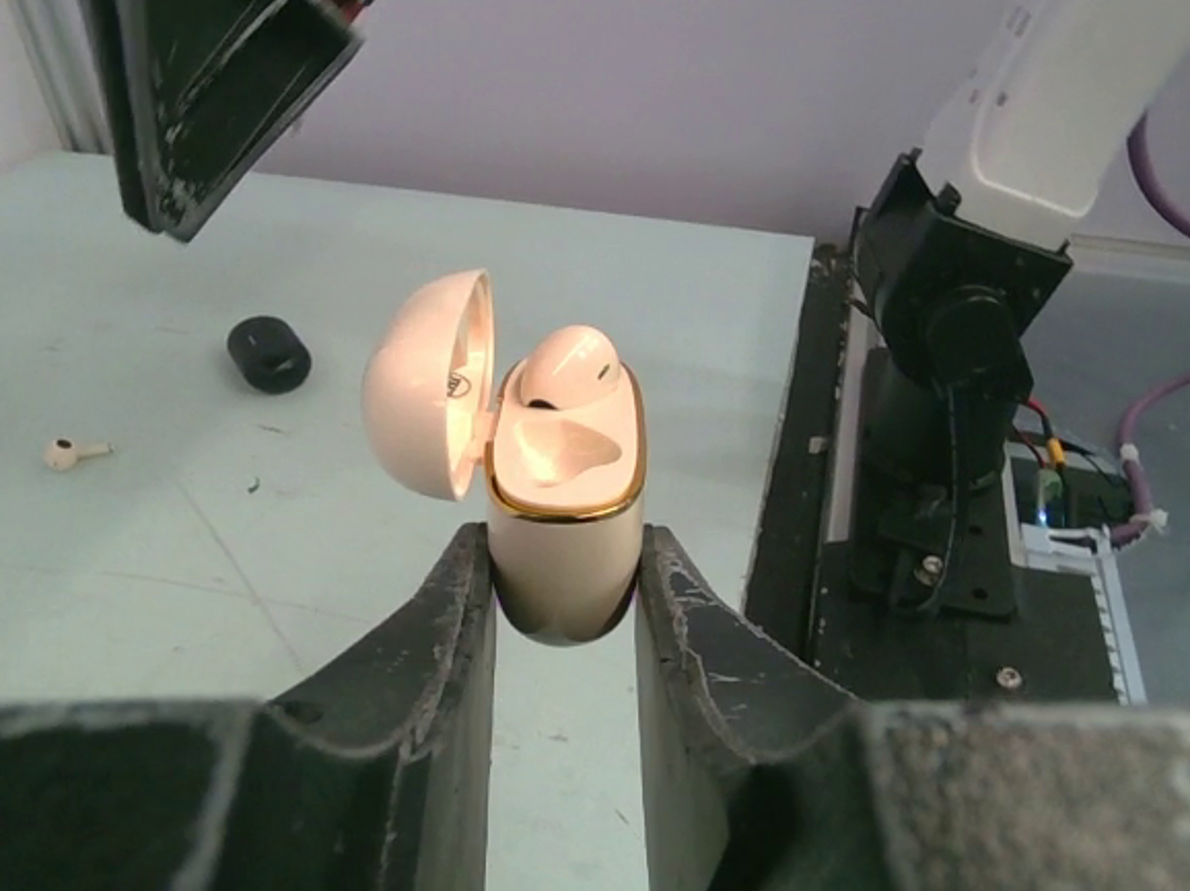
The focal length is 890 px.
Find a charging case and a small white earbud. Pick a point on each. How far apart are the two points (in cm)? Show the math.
Charging case: pixel (447, 424), depth ≈ 11.1 cm
Small white earbud: pixel (569, 377), depth ≈ 13.1 cm
Offset in the image plane ≈ 1.6 cm
Depth offset = 13.1 − 11.1 = 2.0 cm
Total distance = √(offset in the image plane² + depth offset²) = √(1.6² + 2.0²) = 2.6 cm
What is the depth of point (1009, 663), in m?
0.36
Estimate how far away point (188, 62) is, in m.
0.24
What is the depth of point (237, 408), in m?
0.50
